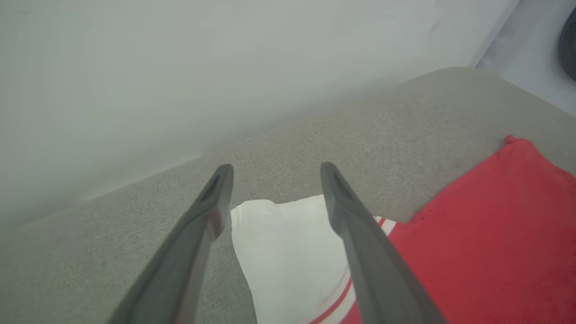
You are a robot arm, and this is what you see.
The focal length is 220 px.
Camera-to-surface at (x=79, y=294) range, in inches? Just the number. 7.4
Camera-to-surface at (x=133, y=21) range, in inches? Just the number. 11.6
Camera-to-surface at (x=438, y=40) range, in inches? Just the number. 26.3
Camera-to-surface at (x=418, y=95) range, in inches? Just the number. 16.5
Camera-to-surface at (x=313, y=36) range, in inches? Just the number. 17.7
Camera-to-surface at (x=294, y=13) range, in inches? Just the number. 15.7
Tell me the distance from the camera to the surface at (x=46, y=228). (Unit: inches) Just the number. 9.4
